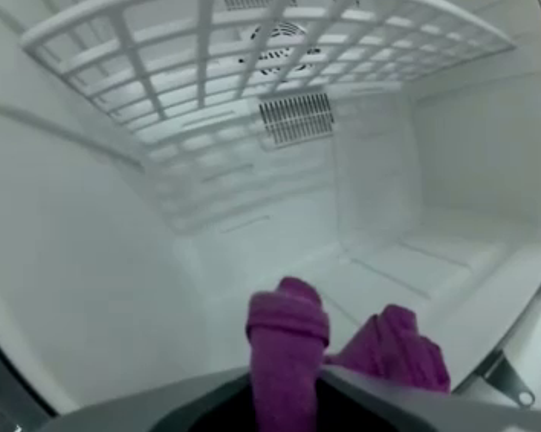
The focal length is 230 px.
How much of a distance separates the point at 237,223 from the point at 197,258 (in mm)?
57

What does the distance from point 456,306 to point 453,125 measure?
0.226 metres

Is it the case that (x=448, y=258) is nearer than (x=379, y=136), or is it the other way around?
(x=448, y=258)

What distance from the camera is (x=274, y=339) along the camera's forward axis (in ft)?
0.233

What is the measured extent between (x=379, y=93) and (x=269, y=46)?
219mm

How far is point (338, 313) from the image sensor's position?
16.7 cm

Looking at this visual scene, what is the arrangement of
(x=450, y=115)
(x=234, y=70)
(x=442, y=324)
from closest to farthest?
(x=442, y=324) → (x=234, y=70) → (x=450, y=115)

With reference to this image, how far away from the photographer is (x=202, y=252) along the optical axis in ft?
0.788

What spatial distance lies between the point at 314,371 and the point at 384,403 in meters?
0.028

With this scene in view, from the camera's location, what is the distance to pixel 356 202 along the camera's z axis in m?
0.287

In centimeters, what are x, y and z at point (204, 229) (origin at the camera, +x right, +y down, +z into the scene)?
(-7.0, 1.3, 24.0)

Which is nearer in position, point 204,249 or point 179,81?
point 179,81

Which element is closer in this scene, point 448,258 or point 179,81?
point 179,81

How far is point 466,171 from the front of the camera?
236mm

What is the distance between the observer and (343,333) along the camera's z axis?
14.3cm

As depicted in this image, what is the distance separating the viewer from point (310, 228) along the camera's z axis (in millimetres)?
273

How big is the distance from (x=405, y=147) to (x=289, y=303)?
0.317 metres

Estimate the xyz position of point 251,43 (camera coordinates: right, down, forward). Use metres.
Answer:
(-0.012, -0.105, 0.127)

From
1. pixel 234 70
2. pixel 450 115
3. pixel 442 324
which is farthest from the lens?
pixel 450 115

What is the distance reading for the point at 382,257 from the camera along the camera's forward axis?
0.767 ft

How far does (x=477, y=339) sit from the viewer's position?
0.325ft

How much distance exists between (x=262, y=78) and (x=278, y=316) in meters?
0.193

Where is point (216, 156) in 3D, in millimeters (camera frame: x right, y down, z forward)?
(-56, -63, 239)
